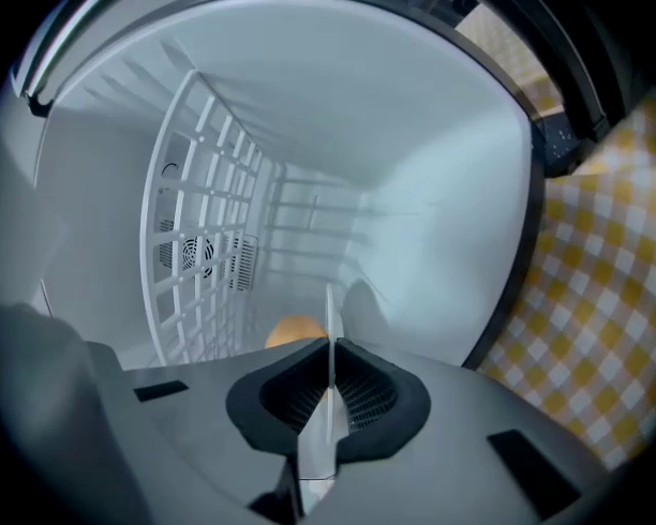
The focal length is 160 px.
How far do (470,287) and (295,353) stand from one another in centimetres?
10.0

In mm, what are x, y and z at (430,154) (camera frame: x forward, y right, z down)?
(90, 72, -77)

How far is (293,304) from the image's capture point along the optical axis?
27.4cm

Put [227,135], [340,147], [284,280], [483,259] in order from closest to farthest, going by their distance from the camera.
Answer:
[483,259] → [227,135] → [340,147] → [284,280]

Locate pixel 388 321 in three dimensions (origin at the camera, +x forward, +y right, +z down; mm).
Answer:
(129, 51, 51)

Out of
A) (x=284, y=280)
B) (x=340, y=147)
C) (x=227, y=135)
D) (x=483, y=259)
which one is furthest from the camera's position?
(x=284, y=280)

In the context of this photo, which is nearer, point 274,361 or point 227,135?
point 274,361

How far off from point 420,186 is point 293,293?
23.4 centimetres

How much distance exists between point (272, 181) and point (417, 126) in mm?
201

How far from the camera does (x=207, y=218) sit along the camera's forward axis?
0.392 feet

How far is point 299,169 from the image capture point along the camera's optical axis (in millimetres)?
215

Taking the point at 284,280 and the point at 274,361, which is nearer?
the point at 274,361

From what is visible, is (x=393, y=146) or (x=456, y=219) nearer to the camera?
(x=456, y=219)

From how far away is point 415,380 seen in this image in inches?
2.19

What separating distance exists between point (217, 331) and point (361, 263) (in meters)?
0.215

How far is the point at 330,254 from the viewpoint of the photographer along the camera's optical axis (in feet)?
0.832

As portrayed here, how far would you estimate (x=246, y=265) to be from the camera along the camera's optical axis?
0.251m

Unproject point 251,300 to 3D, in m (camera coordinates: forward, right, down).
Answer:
(0.268, -0.135, 0.067)

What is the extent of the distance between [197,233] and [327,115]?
0.444 ft

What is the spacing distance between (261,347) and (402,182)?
359 mm

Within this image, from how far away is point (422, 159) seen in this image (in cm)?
9.8

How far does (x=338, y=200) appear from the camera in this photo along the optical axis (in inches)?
9.15

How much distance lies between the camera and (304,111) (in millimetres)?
90
